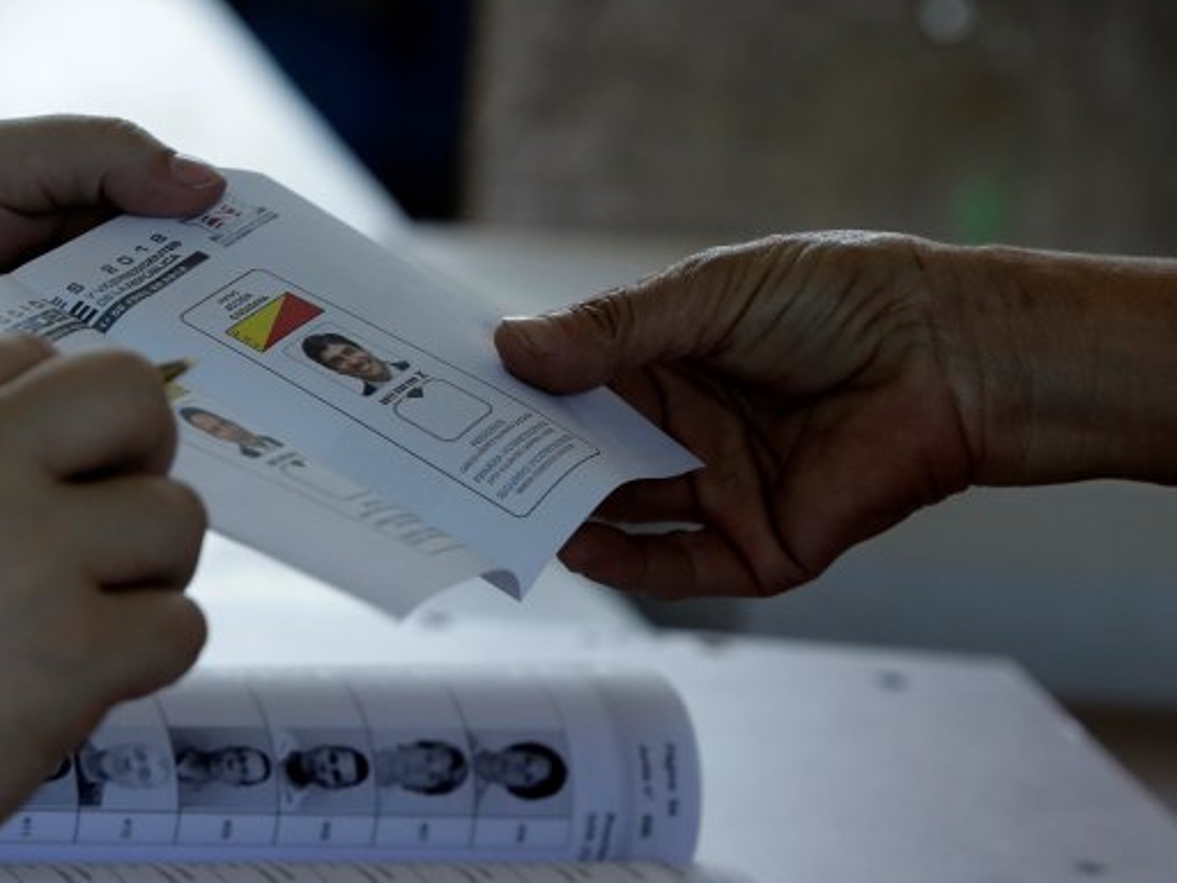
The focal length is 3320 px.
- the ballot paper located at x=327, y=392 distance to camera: 0.944 m
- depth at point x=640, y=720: 0.991 m
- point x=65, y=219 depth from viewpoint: 1.057 m
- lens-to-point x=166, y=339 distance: 0.954 m
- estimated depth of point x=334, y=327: 0.980 m
